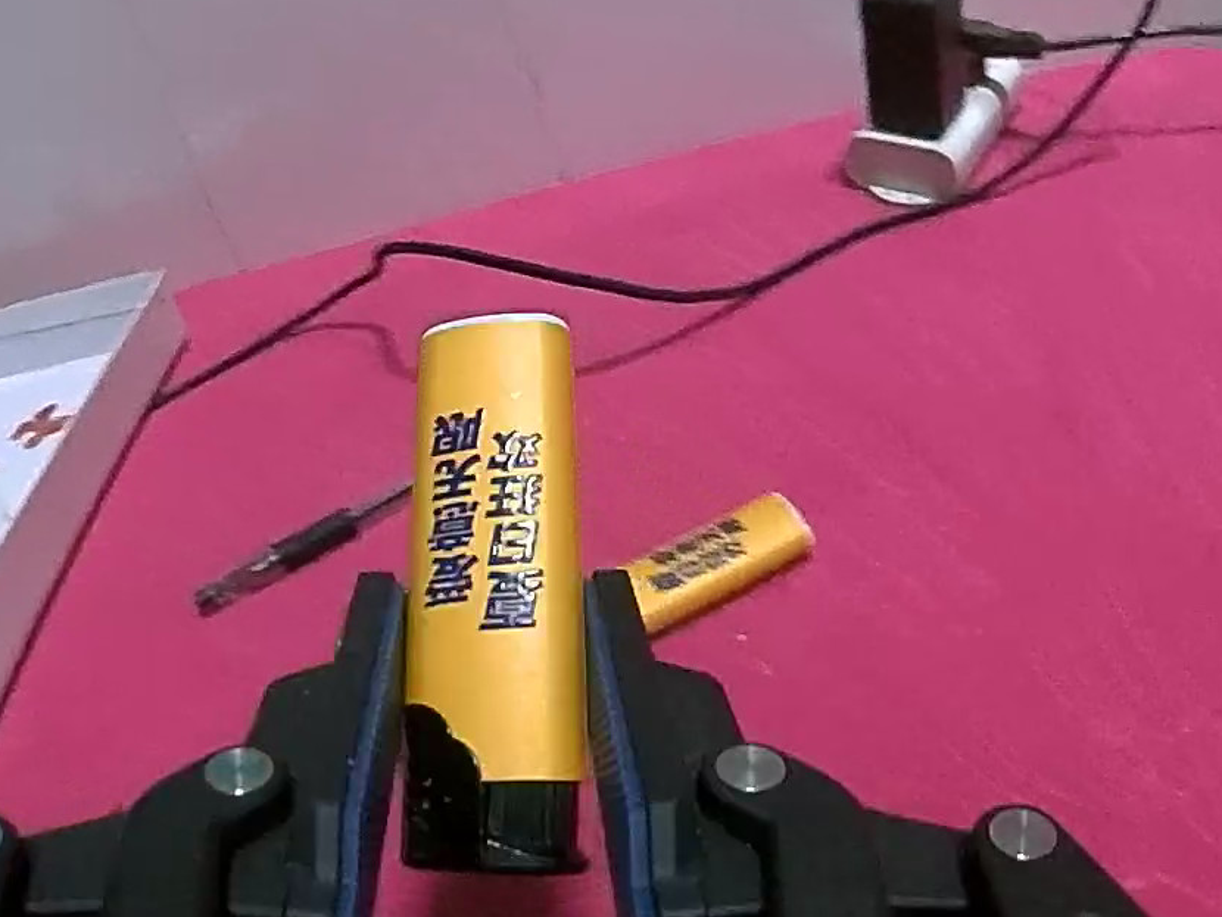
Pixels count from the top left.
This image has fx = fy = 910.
the yellow lighter seen at (495, 724) grasp width = 22 mm
sensor-to-yellow lighter seen at (495, 724) distance = 104 mm
